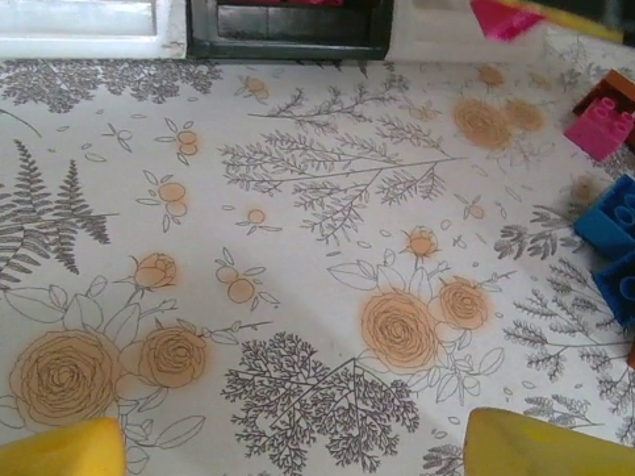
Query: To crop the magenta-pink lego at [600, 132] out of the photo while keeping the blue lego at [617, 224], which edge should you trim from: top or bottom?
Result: top
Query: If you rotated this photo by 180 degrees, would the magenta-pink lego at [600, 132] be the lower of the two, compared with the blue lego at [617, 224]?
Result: yes
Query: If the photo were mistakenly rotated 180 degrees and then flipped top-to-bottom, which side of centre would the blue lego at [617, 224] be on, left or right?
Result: left
